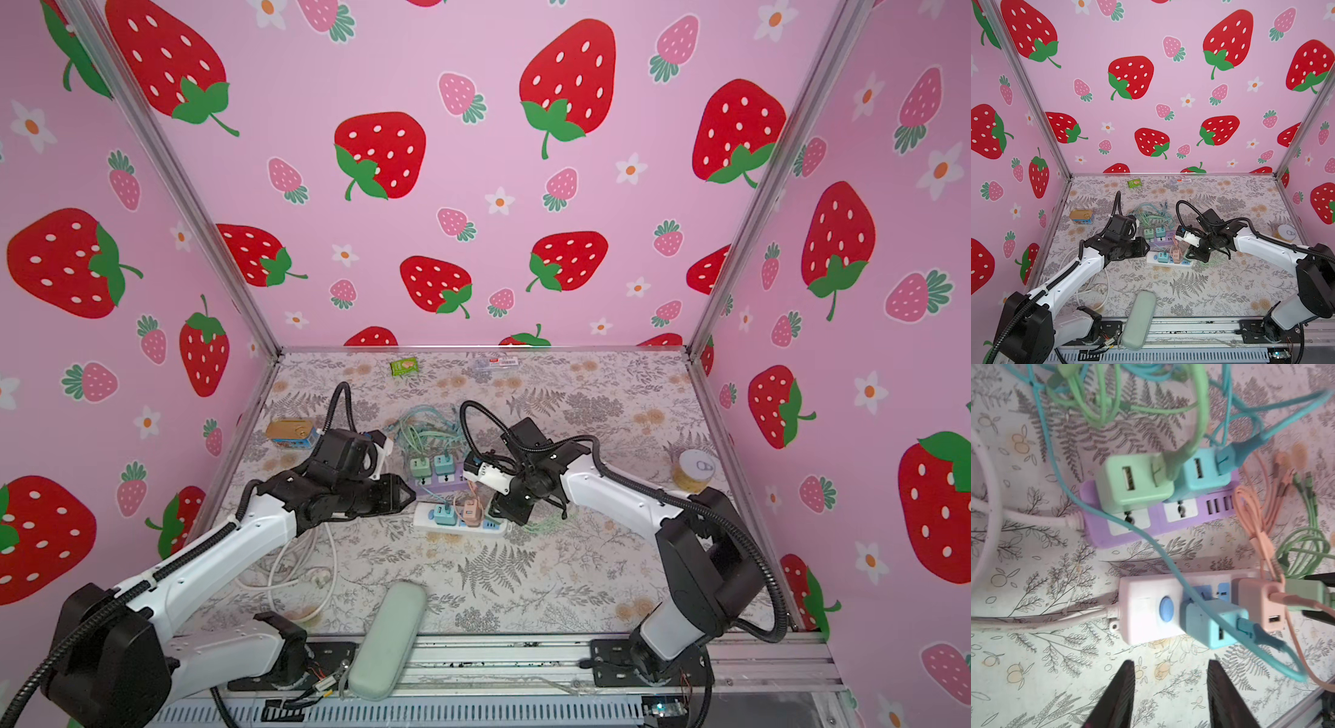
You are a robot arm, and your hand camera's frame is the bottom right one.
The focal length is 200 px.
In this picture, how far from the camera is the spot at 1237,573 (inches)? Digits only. 8.4
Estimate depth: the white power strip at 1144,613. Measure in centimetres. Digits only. 17.0
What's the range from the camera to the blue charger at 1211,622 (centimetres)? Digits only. 14.3
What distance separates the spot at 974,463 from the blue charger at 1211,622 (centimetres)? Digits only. 19.8
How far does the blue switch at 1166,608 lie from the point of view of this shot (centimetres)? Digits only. 17.5
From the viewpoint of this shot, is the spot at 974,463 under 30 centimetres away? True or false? true
